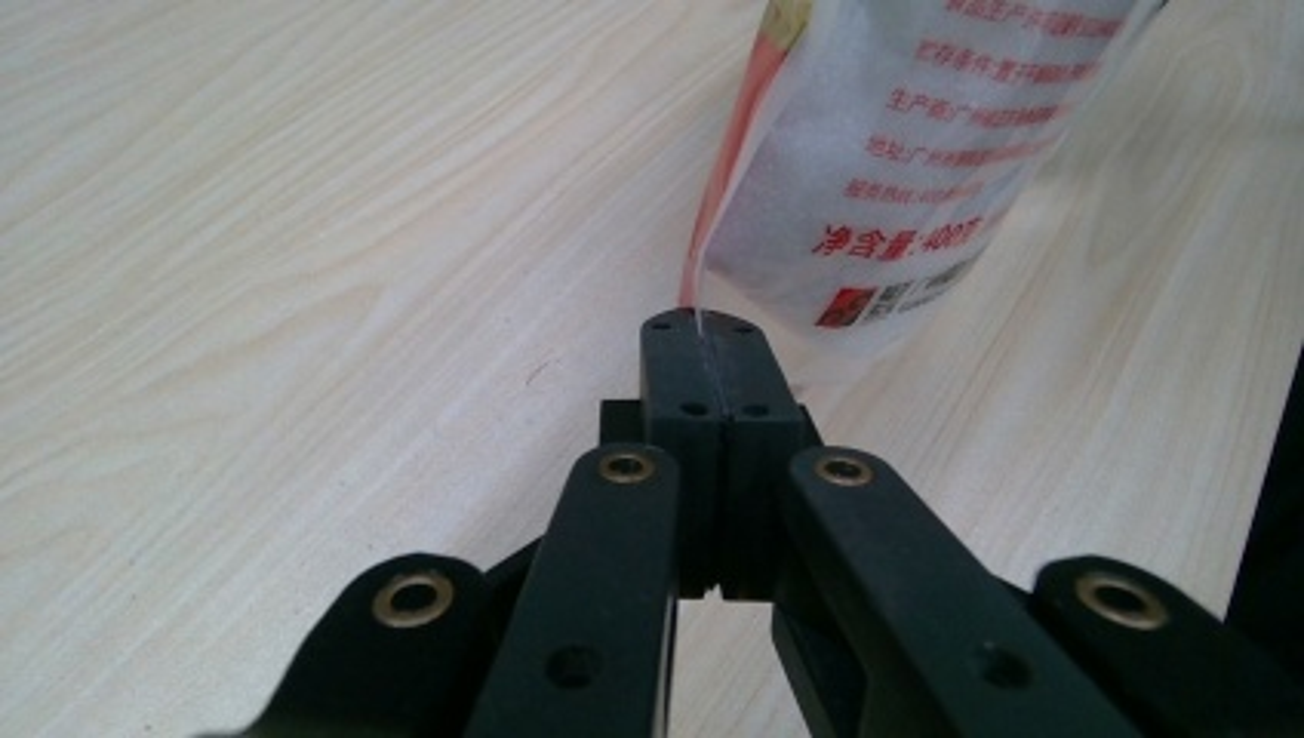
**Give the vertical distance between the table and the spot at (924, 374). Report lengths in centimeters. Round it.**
~0 cm

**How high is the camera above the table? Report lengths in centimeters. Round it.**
~17 cm

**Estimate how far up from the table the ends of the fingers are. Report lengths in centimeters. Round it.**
~7 cm

